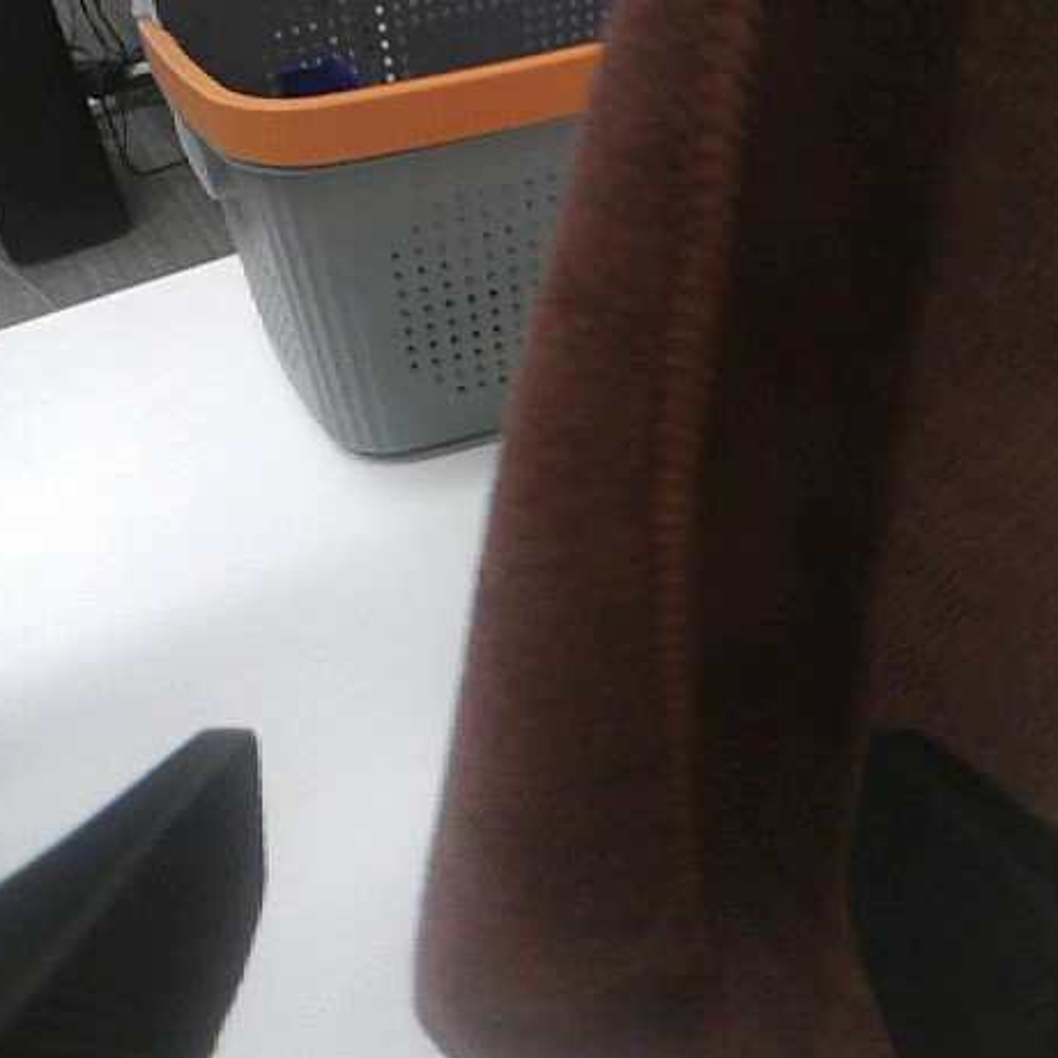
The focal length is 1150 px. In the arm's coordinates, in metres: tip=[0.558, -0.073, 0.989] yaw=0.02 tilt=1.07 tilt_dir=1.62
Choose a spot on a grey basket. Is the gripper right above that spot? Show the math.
Grey basket: at (389, 265)
Going straight down, the gripper lands: below the image
Offset right in the image ≈ -0.058 m
Offset up in the image ≈ 0.261 m
Image right, in the arm's axes = (cos(yaw), sin(yaw)) = (cos(0.02), sin(0.02)) = (1.000, 0.020)
Image up, in the arm's axes = (-sin(yaw), cos(yaw)) = (-0.020, 1.000)
Move = offset right × image right + offset up × image up = -0.058 × (1.000, 0.020) + 0.261 × (-0.020, 1.000) = (-0.063, 0.260) m
Target = tip + move = (0.558, -0.073) + (-0.063, 0.260) = (0.495, 0.187) m
Length of the move = √((-0.063)² + 0.260²) = 0.268 m
Lined up (within 0.02 m)? 0.268 ≥ 0.02, so no
